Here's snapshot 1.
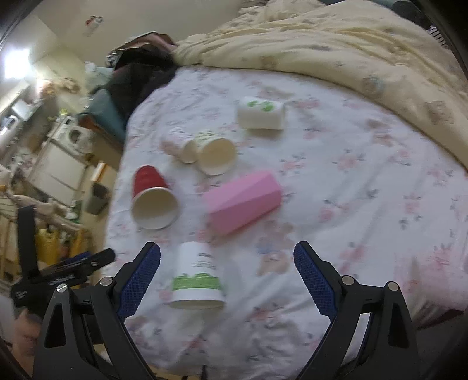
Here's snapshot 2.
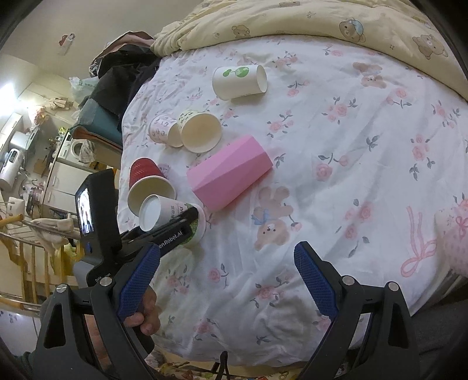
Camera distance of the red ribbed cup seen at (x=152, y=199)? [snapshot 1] About 28.1 centimeters from the camera.
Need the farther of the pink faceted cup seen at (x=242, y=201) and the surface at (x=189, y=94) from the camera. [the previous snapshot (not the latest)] The surface at (x=189, y=94) is farther.
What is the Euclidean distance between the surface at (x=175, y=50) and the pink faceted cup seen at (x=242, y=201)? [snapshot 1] I get 104.8 centimeters.
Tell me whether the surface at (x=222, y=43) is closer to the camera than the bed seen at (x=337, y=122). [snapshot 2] Nope
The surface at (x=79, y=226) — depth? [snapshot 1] The depth is 119.2 centimeters.
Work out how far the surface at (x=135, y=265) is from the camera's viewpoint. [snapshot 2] 8.4 centimeters or so.
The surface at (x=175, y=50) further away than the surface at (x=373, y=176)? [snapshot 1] Yep
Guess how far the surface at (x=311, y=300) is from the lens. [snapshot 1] I'd say 16.5 centimeters.
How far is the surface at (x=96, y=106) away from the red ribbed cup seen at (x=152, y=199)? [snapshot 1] Close to 49.6 centimeters.
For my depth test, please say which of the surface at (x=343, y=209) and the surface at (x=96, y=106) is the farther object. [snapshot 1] The surface at (x=96, y=106) is further.
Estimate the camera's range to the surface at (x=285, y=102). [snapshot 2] About 24.5 centimeters.
